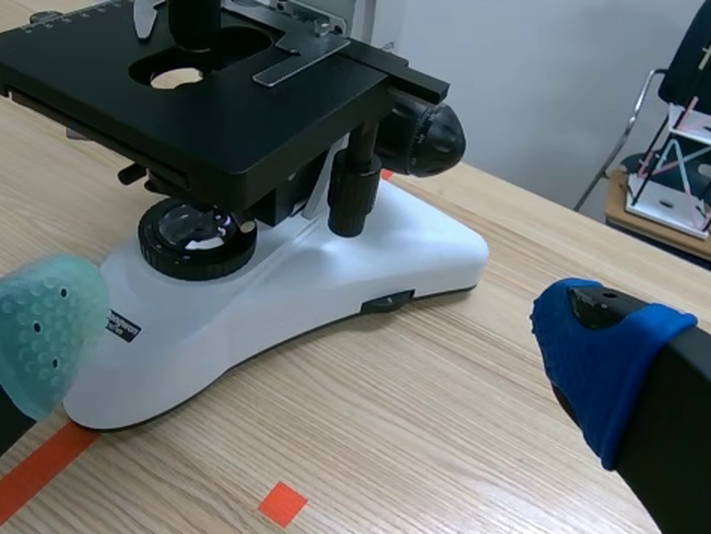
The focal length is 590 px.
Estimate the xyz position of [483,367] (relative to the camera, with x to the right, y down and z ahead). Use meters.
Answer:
(0.088, 0.070, 0.404)

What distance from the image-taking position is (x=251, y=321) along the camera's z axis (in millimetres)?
336

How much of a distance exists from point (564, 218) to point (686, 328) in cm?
49.8

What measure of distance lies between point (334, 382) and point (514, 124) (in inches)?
48.26

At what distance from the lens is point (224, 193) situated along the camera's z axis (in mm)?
209

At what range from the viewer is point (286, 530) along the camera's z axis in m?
0.299

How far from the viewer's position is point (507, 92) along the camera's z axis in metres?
1.400

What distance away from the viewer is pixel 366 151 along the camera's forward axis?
0.306 meters

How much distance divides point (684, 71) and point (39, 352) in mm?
1334

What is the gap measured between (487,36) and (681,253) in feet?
2.067

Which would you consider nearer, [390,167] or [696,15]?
[390,167]

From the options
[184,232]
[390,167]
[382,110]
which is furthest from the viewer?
[390,167]

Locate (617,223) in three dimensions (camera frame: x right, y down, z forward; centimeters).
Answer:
(50.5, -8.4, 112.9)

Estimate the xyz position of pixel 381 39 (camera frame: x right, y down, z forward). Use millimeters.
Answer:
(15, -130, 339)

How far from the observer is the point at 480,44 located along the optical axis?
4.403ft

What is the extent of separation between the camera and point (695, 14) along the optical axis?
1236 millimetres

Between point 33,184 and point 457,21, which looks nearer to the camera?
point 33,184

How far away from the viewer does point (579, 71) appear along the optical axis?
53.25 inches

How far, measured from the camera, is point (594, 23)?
4.192 feet

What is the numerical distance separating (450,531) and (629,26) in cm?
128.8

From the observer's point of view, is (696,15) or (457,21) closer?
(696,15)

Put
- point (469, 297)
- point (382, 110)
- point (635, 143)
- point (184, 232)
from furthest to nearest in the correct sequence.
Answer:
1. point (635, 143)
2. point (469, 297)
3. point (184, 232)
4. point (382, 110)

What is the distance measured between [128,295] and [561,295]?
0.859 ft
